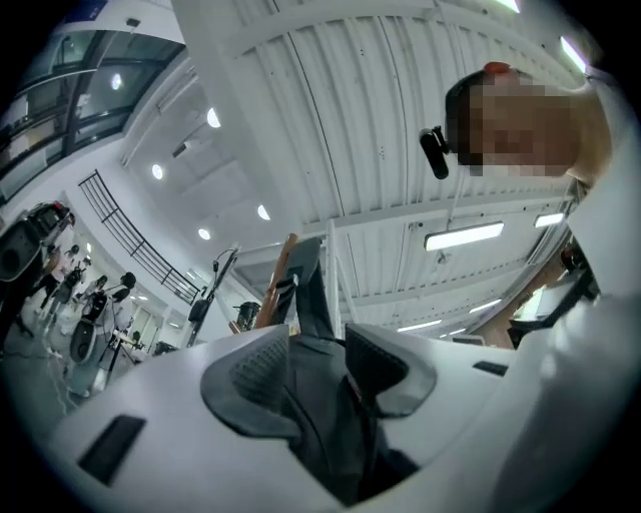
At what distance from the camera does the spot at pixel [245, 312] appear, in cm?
~55.6 centimetres.

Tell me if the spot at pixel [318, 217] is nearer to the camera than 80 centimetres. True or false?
False.

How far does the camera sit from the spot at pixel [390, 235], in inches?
~69.5 inches.

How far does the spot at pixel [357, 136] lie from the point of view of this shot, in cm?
~106.3 centimetres.

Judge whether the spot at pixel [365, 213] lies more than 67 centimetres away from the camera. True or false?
True.

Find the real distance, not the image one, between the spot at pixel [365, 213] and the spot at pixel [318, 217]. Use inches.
~19.9 inches.

